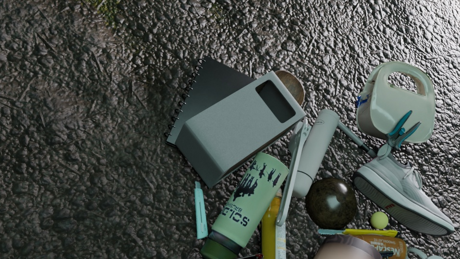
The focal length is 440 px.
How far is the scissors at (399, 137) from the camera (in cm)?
103.9
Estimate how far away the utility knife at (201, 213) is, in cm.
88.8
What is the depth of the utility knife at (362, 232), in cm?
99.5
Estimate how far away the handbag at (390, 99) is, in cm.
111.0
